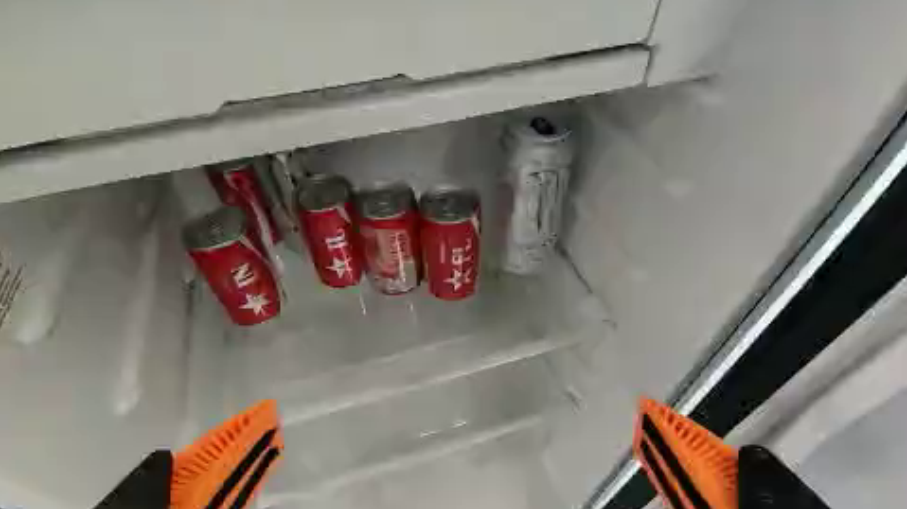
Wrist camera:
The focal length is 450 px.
Q1. If the photo is rotated 180 degrees, on which side of the tilted can near (231, 267) does the pale can near (534, 195) appear, right or left?
A1. Left

Q2. Is this statement true or false: the tilted can near (231, 267) is not to the right of the pale can near (534, 195)?
A2. True

